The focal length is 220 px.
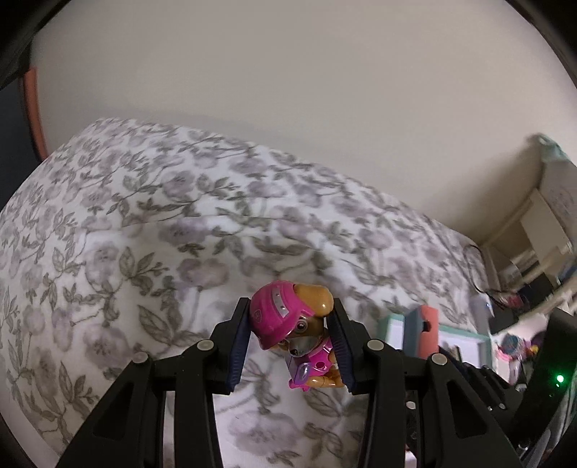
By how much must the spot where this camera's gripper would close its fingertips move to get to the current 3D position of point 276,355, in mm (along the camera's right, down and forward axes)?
(-13, 89, 103)

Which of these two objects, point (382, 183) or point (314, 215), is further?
point (382, 183)

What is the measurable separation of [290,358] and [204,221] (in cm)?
24.8

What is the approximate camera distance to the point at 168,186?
33.5 cm

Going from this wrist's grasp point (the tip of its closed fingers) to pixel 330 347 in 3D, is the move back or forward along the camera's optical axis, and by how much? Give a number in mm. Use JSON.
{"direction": "back", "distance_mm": 21}

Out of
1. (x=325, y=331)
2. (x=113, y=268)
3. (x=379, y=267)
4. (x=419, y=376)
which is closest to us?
(x=419, y=376)

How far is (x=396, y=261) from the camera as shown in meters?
0.360

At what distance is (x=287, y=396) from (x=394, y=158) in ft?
1.652

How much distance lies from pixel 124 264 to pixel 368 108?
1.698 feet

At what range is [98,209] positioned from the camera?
0.272 meters

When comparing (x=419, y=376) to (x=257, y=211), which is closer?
(x=419, y=376)

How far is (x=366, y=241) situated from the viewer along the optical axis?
369mm

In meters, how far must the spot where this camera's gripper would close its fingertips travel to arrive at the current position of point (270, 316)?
0.035

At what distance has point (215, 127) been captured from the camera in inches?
18.37

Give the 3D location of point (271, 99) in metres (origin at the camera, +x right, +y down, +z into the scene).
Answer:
(-0.035, -0.321, 0.402)

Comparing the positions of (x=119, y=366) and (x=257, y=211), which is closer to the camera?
(x=119, y=366)

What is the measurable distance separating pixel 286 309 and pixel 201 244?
228mm

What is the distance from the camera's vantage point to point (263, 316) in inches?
3.85

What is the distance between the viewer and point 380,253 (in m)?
0.361

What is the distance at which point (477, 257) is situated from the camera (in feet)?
1.524

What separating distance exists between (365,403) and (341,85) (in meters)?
0.544

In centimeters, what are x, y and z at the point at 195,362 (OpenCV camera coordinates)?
(-3.3, 4.1, 6.6)

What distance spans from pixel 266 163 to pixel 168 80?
0.365m

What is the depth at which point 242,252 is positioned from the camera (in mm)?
300

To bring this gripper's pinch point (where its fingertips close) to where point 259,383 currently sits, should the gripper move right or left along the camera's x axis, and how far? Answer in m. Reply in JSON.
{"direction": "left", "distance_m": 0.031}

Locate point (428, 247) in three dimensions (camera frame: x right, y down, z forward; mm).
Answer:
(305, 0, 411)

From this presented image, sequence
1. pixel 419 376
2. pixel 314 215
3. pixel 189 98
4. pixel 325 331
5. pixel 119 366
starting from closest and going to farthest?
pixel 419 376
pixel 325 331
pixel 119 366
pixel 314 215
pixel 189 98
